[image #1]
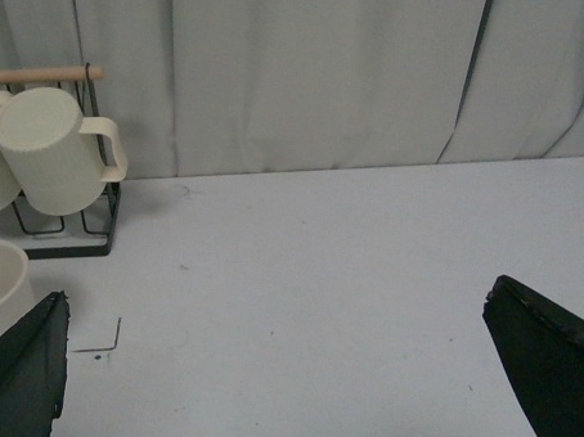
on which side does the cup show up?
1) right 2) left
2
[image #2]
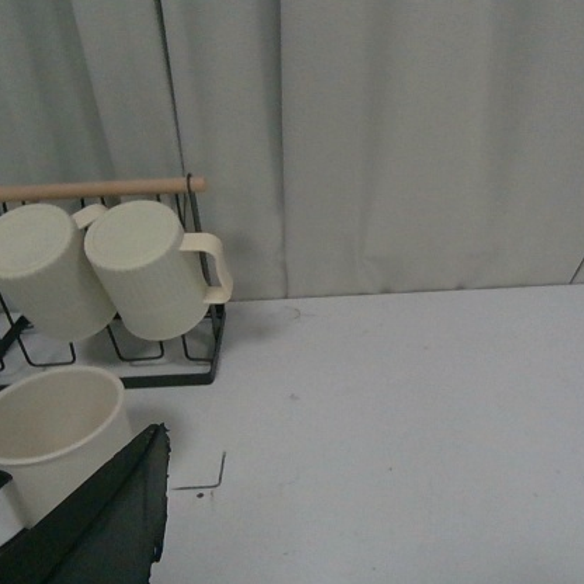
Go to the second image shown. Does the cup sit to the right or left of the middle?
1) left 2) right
1
